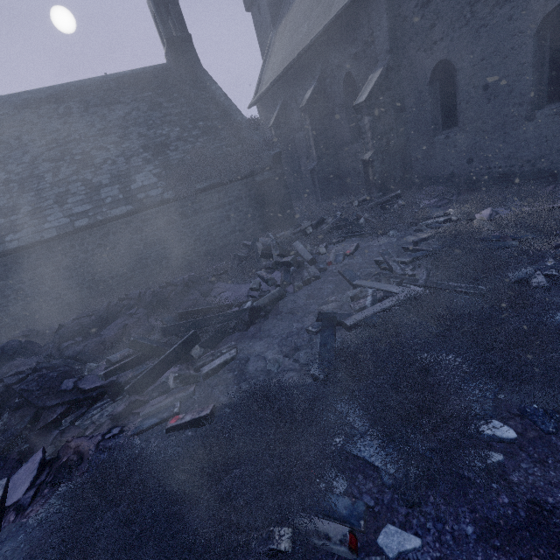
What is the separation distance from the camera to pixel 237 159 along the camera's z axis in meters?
11.0

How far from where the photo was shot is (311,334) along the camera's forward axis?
4867 millimetres

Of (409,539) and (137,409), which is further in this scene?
(137,409)

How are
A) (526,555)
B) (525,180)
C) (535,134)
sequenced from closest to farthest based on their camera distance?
(526,555)
(535,134)
(525,180)

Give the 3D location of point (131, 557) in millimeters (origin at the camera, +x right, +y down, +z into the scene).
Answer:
(-1232, 2308, 2326)

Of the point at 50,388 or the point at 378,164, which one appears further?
the point at 378,164

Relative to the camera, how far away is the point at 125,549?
8.13 ft

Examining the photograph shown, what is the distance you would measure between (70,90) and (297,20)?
39.7 ft

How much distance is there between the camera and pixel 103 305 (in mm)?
7605

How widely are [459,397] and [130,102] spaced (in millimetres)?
16113

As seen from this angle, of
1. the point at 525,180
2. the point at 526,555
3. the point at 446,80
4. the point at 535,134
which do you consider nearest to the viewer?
the point at 526,555

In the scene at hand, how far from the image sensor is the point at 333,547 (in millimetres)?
2164

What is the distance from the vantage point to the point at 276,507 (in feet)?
7.95

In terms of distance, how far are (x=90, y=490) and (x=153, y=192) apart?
31.2 feet

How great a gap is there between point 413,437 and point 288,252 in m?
5.83

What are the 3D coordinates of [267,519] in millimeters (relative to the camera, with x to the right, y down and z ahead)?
(-105, 1976, 2312)

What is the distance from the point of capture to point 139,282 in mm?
10750

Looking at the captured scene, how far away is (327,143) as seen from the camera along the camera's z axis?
14.1m

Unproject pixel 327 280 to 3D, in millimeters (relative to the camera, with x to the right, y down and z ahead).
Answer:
(1126, 10, 6613)

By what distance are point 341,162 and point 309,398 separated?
44.3 ft

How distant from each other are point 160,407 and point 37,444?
194 cm

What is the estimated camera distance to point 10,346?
708 cm

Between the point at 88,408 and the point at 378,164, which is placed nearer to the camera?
the point at 88,408
